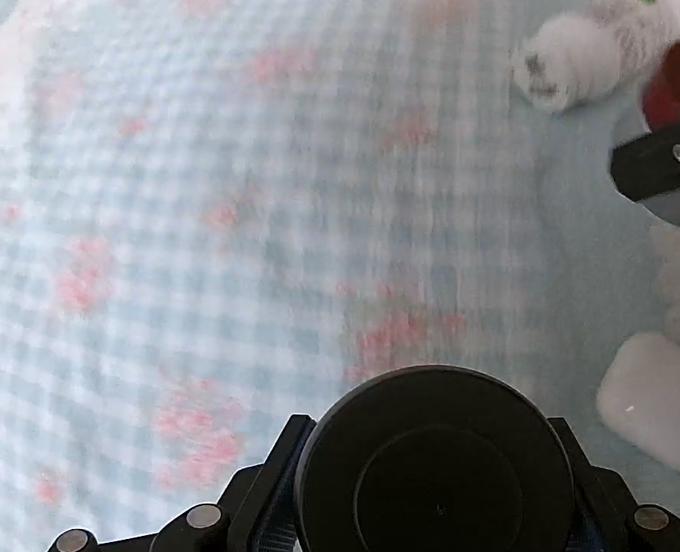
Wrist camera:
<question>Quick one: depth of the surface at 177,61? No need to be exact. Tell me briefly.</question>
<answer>From the viewpoint of this photo, the surface at 177,61 is 26cm away.</answer>
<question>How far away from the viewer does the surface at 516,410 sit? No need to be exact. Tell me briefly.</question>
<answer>Relative to the camera, the surface at 516,410 sits at a depth of 8cm.</answer>
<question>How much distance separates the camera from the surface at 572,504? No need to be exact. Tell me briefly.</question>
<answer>The depth of the surface at 572,504 is 7cm.</answer>
